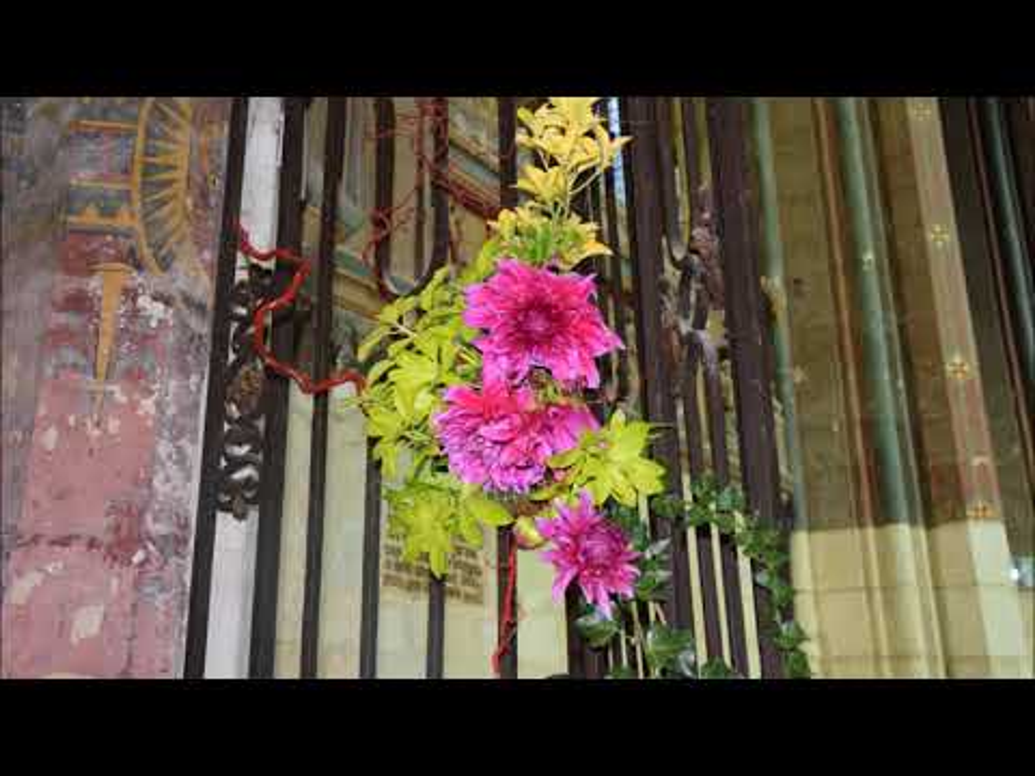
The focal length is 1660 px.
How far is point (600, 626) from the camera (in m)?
1.63
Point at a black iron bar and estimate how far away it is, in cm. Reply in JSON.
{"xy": [438, 261], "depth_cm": 194.2}
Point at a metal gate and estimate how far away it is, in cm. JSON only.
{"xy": [656, 373], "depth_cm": 183.8}
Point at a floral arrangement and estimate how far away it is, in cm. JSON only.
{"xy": [527, 404], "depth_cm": 158.2}
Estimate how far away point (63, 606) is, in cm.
184.3
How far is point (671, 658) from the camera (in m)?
1.62
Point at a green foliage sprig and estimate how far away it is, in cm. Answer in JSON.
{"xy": [656, 585], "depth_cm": 163.9}
